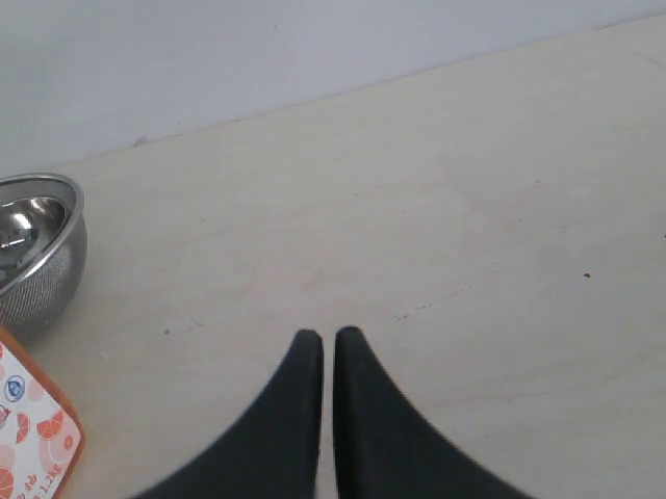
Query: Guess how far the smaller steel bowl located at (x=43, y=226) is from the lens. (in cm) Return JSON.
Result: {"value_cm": 45.7}
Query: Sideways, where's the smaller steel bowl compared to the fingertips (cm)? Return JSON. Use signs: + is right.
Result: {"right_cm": -25.1}
